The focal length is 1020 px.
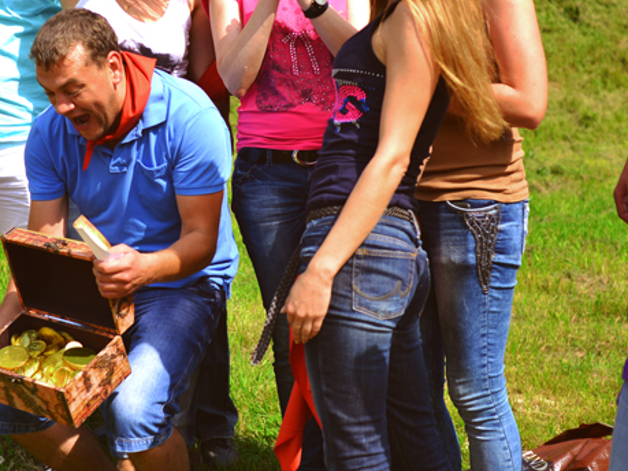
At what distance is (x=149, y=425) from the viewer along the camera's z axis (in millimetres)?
3484

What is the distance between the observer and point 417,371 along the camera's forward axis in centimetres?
300

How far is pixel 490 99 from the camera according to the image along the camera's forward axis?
2.96 metres

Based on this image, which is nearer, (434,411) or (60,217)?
(434,411)

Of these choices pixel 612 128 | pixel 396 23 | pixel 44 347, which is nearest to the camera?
pixel 396 23

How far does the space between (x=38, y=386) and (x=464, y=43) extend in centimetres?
167

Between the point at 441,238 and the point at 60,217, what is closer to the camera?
the point at 441,238

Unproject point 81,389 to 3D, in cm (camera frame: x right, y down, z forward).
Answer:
(-73, 48, 319)

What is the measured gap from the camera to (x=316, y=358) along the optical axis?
291 cm

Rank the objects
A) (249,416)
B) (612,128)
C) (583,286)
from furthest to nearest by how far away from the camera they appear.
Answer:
(612,128) → (583,286) → (249,416)

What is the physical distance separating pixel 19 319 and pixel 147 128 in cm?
84

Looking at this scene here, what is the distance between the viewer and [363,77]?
2876 millimetres

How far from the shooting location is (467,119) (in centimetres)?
300

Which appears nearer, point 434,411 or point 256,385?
point 434,411

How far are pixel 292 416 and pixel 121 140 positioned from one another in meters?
1.17

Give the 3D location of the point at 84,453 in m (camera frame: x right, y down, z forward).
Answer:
(-0.85, 0.80, 3.77)

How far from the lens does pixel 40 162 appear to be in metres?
3.76

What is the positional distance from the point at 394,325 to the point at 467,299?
481mm

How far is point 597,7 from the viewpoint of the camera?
14.2 metres

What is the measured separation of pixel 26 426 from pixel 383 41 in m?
1.93

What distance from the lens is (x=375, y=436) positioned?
2923mm

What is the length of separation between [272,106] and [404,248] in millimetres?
1105

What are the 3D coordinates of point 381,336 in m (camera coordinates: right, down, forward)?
(0.18, 0.27, 2.84)
